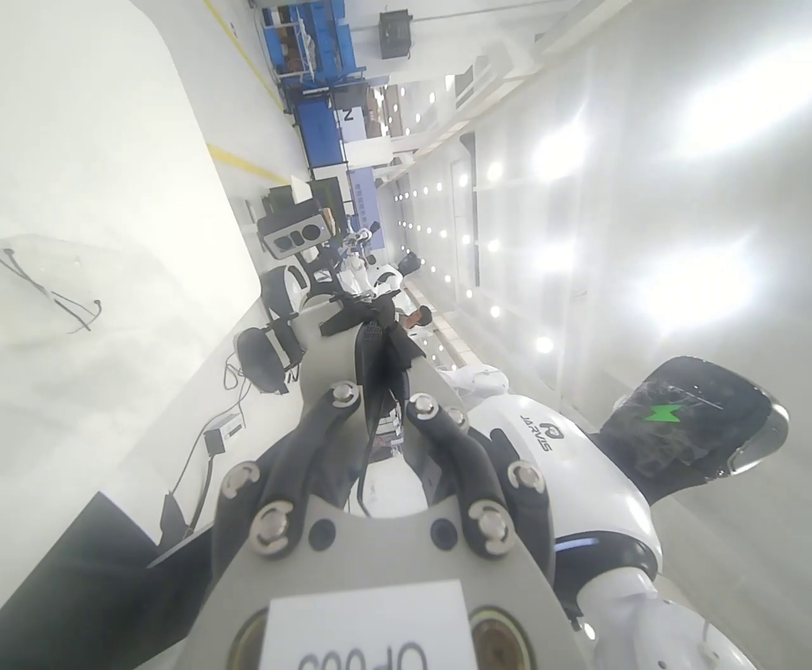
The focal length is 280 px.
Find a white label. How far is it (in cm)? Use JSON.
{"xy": [413, 627], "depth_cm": 4.8}
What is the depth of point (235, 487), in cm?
7.1
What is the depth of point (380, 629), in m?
0.05
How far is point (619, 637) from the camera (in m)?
0.32
